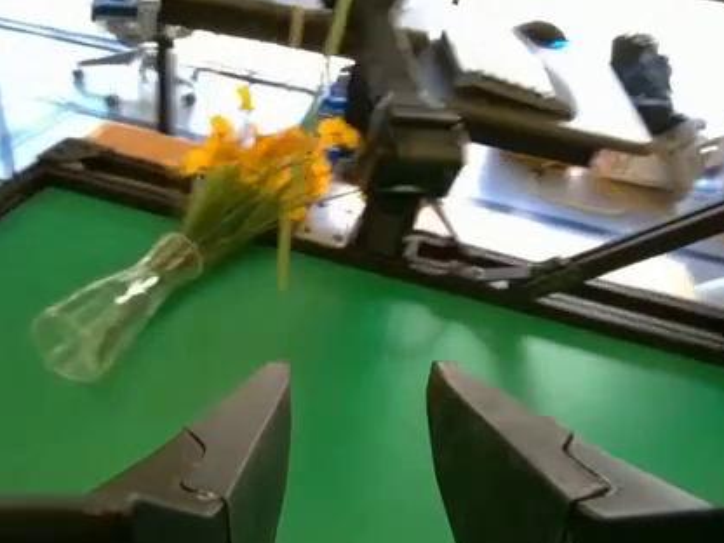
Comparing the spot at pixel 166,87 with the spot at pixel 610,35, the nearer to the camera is the spot at pixel 166,87.
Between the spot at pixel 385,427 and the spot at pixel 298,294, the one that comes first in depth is the spot at pixel 385,427.
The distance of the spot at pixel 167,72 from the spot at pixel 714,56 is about 2.8 m.
